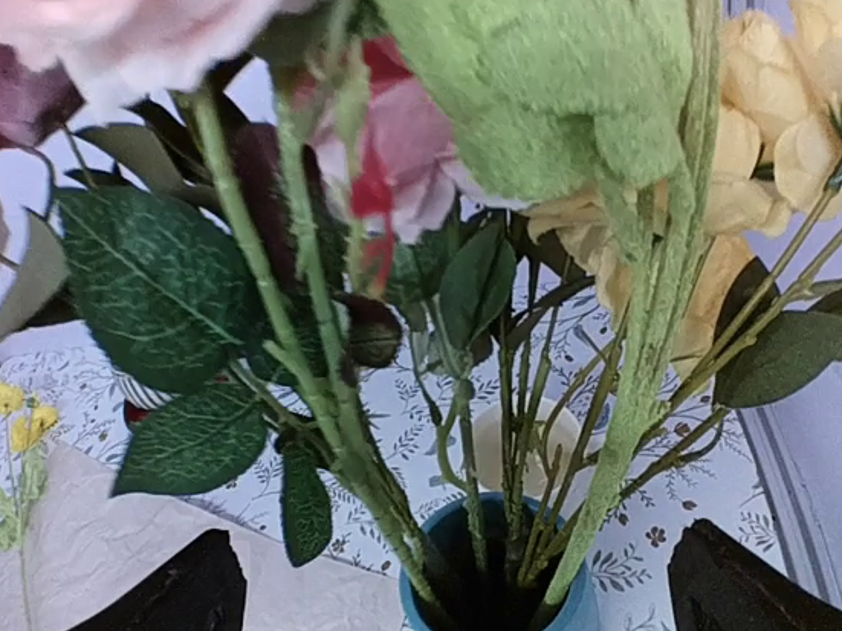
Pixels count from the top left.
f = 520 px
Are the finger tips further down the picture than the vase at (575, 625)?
no
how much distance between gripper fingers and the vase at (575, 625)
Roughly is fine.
about 0.12 m
